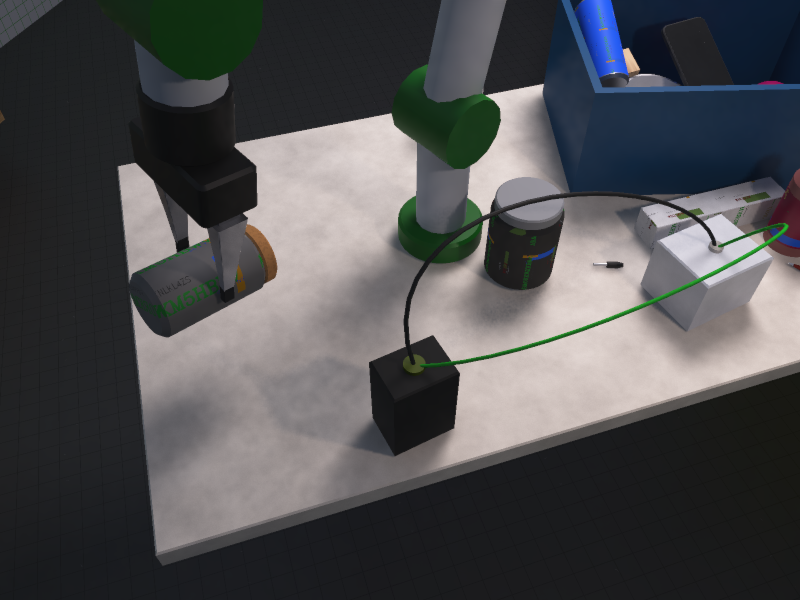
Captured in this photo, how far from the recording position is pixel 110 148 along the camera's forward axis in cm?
229.6

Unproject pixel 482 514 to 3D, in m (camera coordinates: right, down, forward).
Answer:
(0.173, 0.450, 1.485)

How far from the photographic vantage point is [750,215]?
962mm

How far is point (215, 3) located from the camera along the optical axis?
0.476 metres

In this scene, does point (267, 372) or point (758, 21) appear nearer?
point (267, 372)

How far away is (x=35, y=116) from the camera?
2.412m

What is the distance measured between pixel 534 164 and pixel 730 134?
26.7 centimetres

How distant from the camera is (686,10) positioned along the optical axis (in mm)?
1068

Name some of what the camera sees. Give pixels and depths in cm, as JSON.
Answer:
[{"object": "box", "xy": [707, 205], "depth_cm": 94.3}]

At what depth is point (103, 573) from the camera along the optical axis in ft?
4.624

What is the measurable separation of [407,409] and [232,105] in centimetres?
32.2

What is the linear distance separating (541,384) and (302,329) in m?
0.291

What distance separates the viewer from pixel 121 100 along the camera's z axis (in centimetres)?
247.1

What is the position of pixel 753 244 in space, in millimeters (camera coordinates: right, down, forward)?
(417, -65, 836)

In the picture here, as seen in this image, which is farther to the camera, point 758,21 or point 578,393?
point 758,21

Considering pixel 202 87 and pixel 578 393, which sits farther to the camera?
pixel 578 393

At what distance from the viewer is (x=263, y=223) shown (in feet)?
3.221

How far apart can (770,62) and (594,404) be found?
2.353 feet
